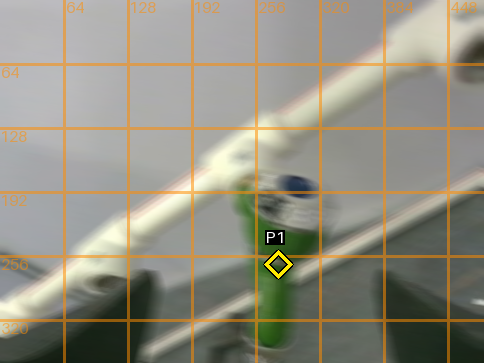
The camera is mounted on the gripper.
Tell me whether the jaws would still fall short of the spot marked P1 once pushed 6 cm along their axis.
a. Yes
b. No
b
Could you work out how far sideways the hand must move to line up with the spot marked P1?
Right 0.5 cm.
